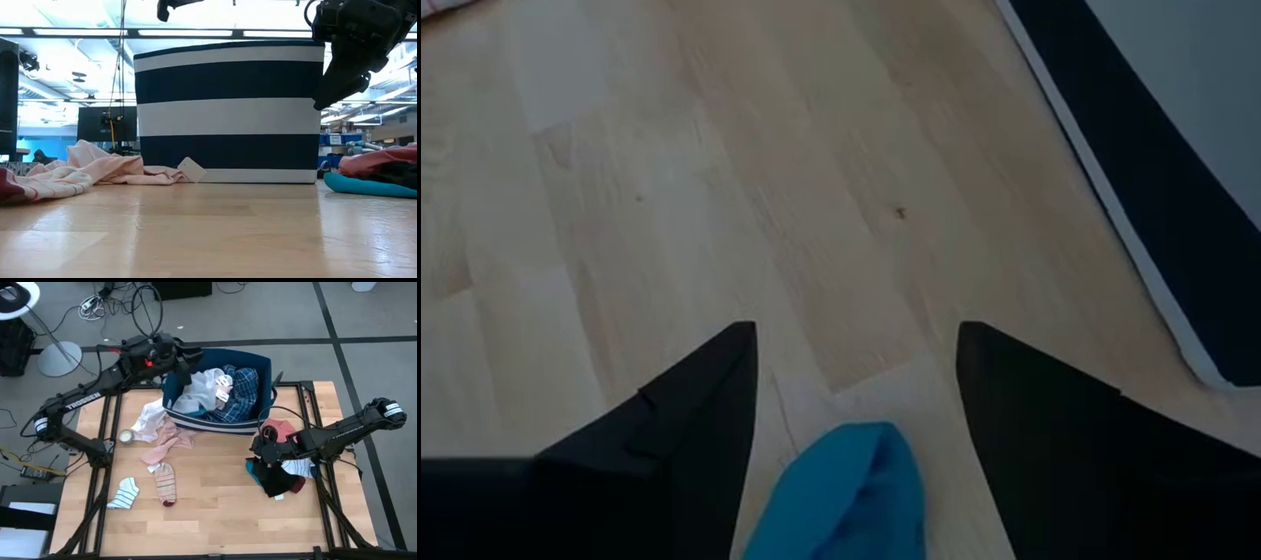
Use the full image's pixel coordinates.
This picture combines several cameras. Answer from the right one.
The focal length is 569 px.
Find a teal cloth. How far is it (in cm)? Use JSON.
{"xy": [834, 491], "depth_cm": 19.0}
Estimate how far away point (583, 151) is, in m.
0.276
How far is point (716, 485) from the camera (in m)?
0.075
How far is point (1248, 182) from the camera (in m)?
0.144
